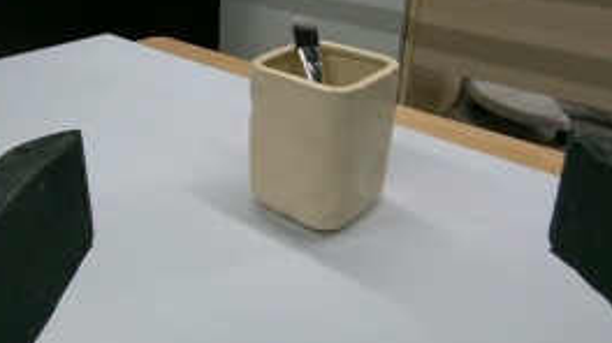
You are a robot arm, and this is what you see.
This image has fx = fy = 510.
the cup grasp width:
9 cm.
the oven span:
Not visible.
